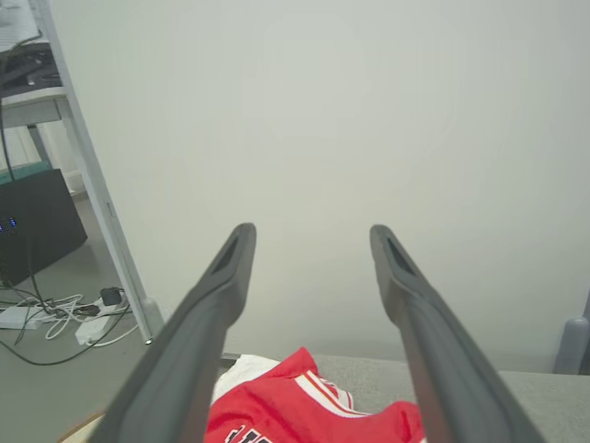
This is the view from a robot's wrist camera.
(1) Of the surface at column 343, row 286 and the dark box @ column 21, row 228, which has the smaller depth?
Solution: surface at column 343, row 286
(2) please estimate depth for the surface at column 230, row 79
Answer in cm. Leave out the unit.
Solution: 54.7
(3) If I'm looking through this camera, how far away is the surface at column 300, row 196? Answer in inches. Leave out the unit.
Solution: 23.5
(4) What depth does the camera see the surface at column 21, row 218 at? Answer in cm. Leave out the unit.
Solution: 138.2
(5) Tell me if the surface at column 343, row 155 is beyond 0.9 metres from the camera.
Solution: no
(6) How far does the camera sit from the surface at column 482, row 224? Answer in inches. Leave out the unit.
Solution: 20.0
